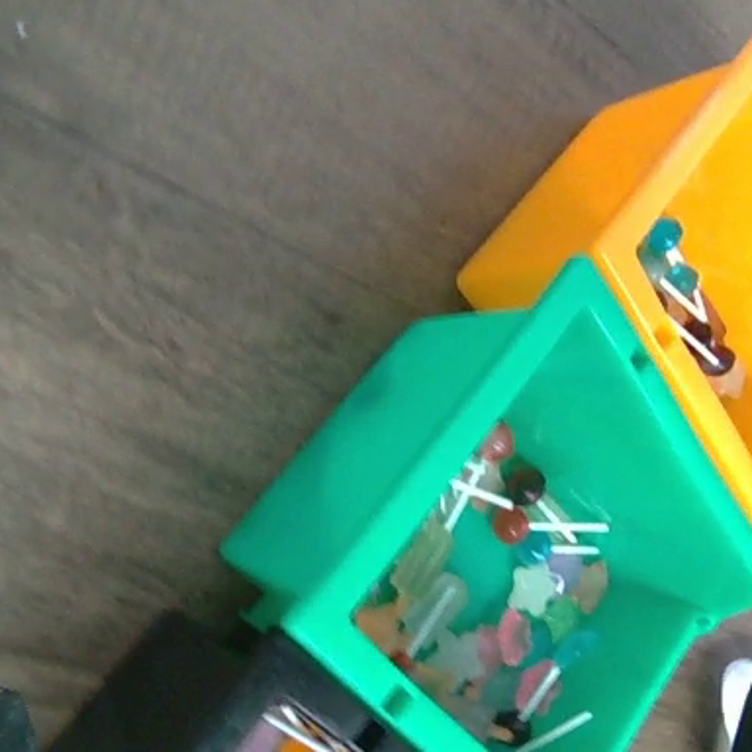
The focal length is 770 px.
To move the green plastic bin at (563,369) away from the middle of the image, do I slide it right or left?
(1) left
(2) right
2
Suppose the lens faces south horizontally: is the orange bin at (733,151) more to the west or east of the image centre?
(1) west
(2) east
1
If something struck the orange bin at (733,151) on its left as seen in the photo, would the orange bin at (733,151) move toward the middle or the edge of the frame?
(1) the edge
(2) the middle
1
